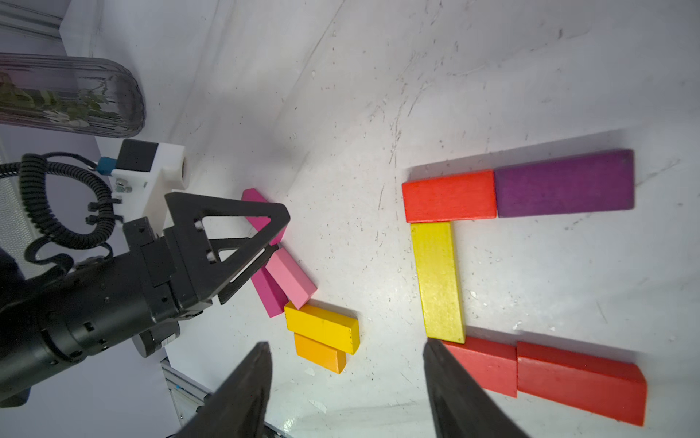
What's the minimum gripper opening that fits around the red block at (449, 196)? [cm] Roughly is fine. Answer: Probably around 3 centimetres.
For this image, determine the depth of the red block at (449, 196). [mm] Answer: Roughly 168 millimetres.
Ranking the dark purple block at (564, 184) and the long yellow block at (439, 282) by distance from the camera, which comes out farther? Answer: The long yellow block is further.
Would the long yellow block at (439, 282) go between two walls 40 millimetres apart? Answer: yes
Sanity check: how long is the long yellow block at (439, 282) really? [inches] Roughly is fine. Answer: I'd guess 3 inches.
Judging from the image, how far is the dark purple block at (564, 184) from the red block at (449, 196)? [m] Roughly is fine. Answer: That's roughly 0.06 metres.
